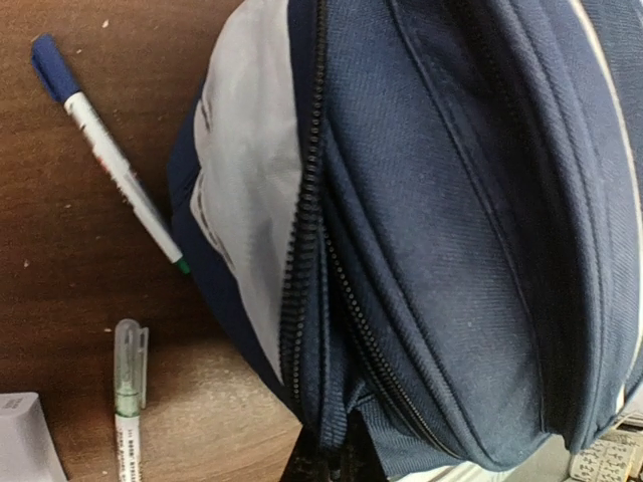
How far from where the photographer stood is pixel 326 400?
0.238 ft

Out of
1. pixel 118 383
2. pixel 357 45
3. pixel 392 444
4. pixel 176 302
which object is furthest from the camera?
pixel 176 302

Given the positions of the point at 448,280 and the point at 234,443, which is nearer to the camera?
the point at 448,280

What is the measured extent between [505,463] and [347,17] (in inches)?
5.57

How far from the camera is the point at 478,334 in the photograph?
0.073m

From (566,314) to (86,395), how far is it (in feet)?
0.594

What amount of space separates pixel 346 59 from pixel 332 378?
0.229 feet

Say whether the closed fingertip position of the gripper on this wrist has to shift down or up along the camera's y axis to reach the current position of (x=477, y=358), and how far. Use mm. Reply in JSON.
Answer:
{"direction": "up", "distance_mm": 27}

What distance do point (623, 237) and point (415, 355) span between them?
0.206 ft

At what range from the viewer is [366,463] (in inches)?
2.54

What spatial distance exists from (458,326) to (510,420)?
0.140 ft

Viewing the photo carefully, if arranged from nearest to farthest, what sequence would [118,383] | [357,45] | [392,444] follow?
[357,45], [392,444], [118,383]

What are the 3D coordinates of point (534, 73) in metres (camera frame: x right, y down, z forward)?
(0.039, -0.034, 0.051)

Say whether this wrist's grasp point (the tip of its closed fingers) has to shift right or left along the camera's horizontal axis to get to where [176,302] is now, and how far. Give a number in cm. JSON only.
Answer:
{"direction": "left", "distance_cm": 7.2}

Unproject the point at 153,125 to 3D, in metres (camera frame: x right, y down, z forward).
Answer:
(-0.085, -0.061, 0.140)

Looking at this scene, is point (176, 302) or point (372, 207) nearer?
point (372, 207)

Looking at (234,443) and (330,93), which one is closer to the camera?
(330,93)

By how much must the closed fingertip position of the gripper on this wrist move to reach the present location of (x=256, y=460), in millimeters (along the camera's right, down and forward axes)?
(-41, 61, 64)

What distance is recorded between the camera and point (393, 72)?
6.4 cm

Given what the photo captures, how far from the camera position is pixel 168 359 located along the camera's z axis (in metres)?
0.139

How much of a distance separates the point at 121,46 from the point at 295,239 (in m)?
0.155

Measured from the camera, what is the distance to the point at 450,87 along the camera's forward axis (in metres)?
0.064

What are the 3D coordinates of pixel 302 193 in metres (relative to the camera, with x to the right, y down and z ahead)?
(-0.005, -0.011, 0.066)

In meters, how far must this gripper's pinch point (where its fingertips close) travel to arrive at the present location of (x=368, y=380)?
0.026

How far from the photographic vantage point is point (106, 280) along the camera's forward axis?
0.127 m

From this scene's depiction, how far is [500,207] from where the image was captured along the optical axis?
0.069 m

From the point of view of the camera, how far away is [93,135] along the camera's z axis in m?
0.118
